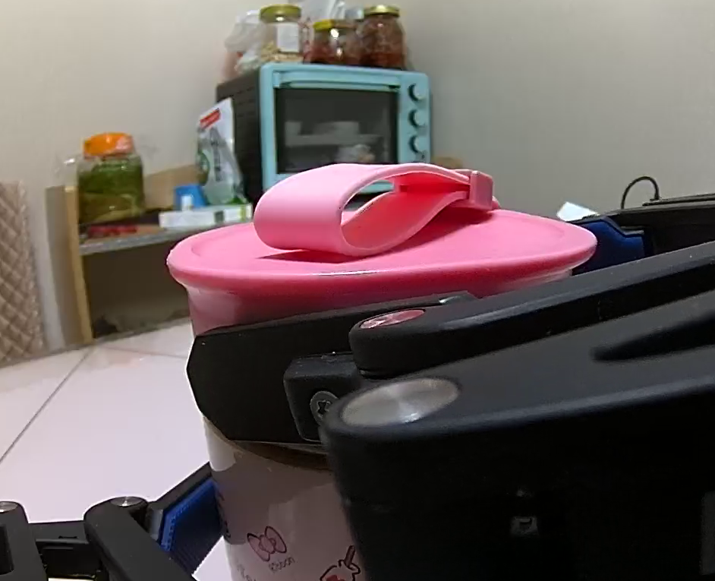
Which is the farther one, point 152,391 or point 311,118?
point 311,118

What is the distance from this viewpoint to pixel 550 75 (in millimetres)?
1052

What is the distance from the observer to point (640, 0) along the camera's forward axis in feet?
2.829

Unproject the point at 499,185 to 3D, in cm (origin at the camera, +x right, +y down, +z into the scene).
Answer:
(30.7, -23.1, 120.3)

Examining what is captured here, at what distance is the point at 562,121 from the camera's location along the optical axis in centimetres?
105.5

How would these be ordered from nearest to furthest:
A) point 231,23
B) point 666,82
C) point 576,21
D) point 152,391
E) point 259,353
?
point 259,353, point 152,391, point 666,82, point 576,21, point 231,23

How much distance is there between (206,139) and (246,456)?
3.795 ft

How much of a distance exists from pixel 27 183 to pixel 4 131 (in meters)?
0.130

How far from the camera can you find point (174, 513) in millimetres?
99

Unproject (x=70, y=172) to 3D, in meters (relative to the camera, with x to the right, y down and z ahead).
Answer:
(-0.605, -0.257, 1.079)

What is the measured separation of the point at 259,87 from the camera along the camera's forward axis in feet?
3.585

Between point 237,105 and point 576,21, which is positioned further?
point 237,105

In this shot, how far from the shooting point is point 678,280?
0.174ft

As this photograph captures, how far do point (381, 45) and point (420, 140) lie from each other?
247 mm

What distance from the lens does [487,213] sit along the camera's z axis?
137mm

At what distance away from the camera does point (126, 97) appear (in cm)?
115.8

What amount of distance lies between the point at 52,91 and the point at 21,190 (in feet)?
0.793

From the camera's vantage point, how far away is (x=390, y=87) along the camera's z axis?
1244mm

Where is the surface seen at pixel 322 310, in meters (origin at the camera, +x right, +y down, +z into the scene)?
(-0.005, 0.003, 0.085)

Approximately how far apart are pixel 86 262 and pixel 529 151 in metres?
0.957

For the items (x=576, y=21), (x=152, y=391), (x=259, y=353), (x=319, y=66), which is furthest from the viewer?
(x=319, y=66)

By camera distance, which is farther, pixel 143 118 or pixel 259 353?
pixel 143 118

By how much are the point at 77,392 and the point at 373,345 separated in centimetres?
41.6
